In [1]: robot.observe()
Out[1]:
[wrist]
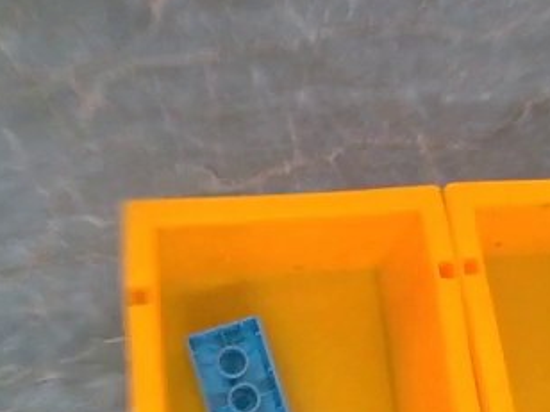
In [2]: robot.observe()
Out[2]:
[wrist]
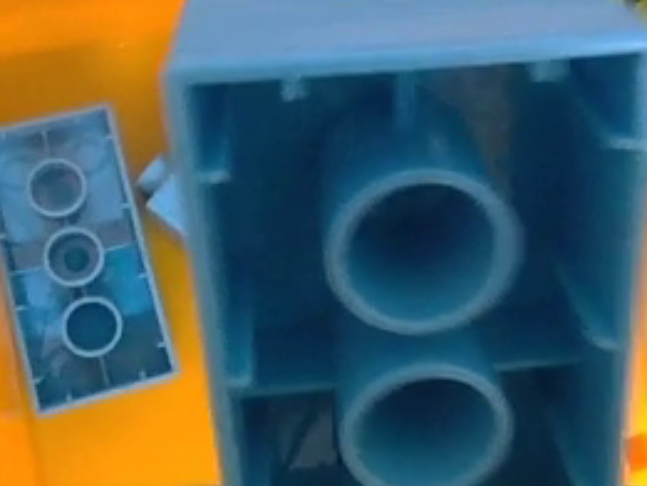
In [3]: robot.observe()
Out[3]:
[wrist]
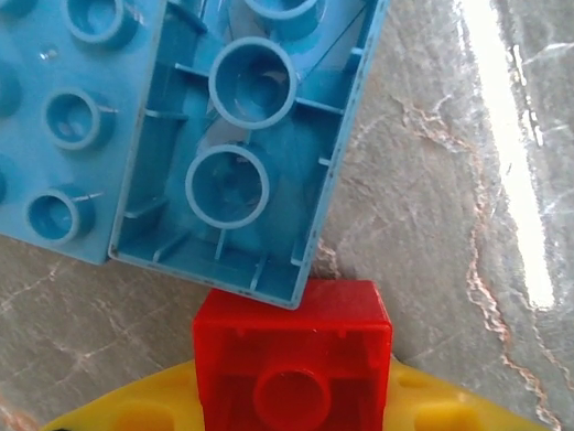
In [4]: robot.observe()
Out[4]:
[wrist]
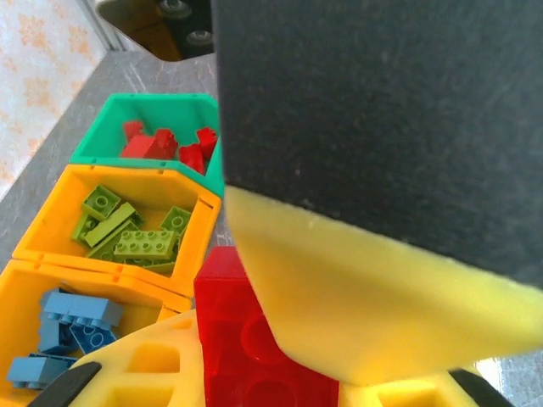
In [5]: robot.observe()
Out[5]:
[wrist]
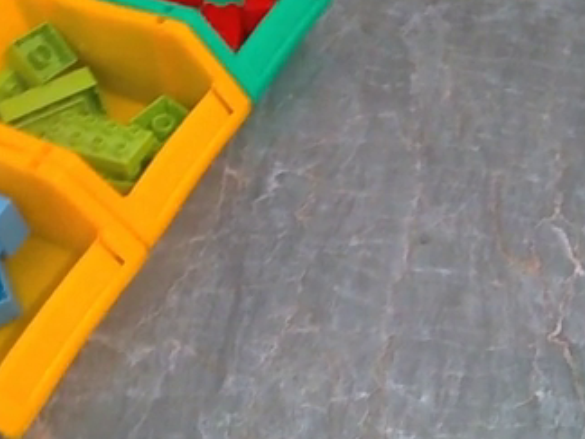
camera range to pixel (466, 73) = 19.8 inches
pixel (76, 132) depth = 17.0 inches
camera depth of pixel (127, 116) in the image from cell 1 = 14.0 inches
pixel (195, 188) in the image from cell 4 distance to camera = 14.7 inches
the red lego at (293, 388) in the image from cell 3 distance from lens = 2.9 inches
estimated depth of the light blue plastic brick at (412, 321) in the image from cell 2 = 3.0 inches
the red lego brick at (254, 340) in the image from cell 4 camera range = 2.6 inches
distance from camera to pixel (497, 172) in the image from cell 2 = 3.3 inches
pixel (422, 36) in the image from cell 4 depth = 1.2 inches
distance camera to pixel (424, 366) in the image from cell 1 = 10.7 inches
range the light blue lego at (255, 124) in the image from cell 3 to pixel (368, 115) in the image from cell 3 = 1.1 inches
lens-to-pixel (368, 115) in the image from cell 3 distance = 3.3 inches
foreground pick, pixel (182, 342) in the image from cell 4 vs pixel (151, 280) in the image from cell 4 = pixel (182, 342) in the image from cell 4
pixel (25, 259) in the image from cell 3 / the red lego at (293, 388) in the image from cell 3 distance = 2.6 inches
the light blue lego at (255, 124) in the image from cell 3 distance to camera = 2.6 inches
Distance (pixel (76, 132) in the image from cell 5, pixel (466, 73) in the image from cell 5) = 10.6 inches
